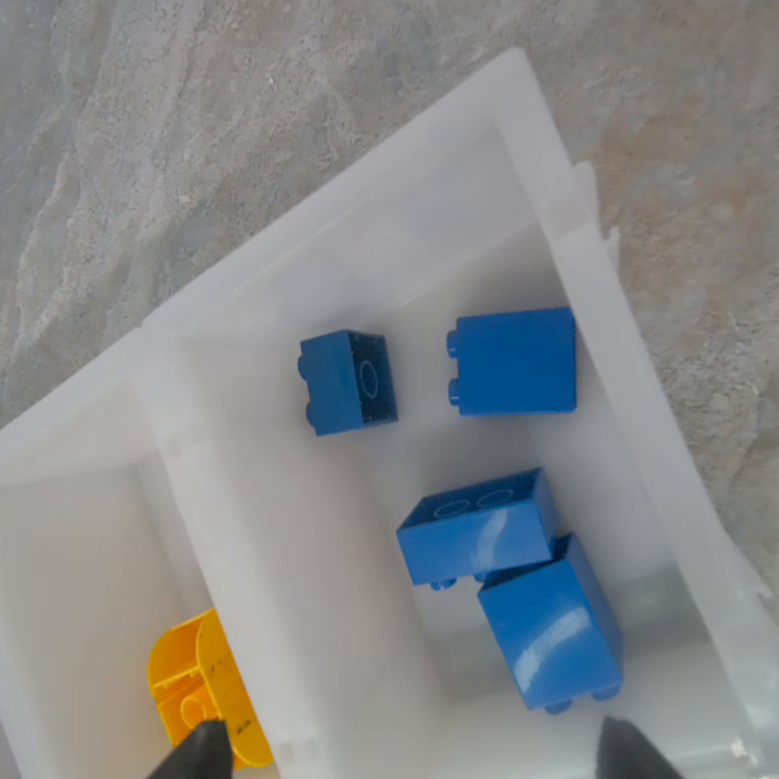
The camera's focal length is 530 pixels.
1. If a tool sits on the left side of the tall blue brick at (552, 619) in the camera's view and pushes it sideways, will the tall blue brick at (552, 619) move away from the gripper?
yes
2. If x were measured rightward from the left edge, which of the tall blue brick at (552, 619) and the image centre would have the higher x, the centre or the object?
the object
